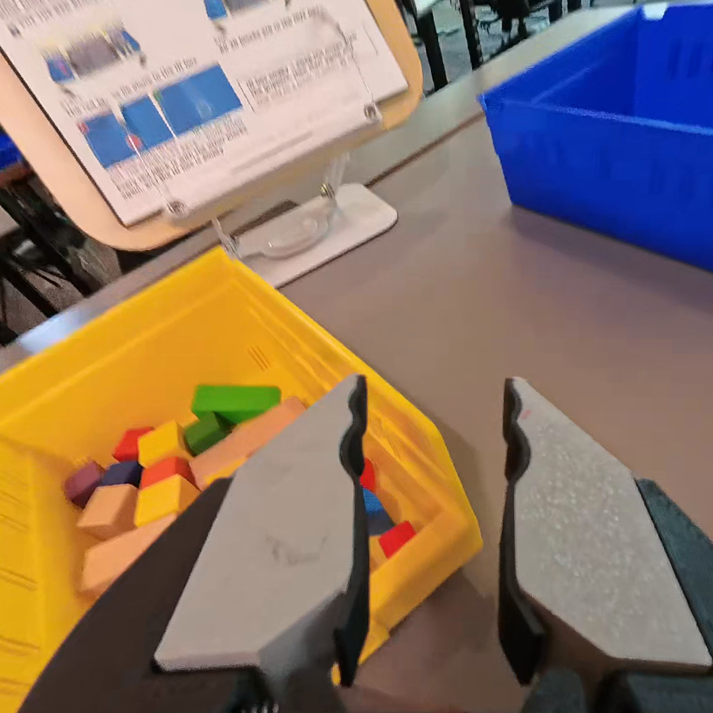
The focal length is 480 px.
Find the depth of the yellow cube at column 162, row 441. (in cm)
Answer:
37 cm
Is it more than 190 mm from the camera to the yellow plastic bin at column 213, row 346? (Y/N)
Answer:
Y
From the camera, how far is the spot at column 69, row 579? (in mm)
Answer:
307 mm
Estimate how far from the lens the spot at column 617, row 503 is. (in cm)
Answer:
8 cm
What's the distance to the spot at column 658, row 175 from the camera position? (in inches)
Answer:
13 in
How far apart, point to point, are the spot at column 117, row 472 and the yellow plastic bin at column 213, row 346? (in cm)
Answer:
12 cm
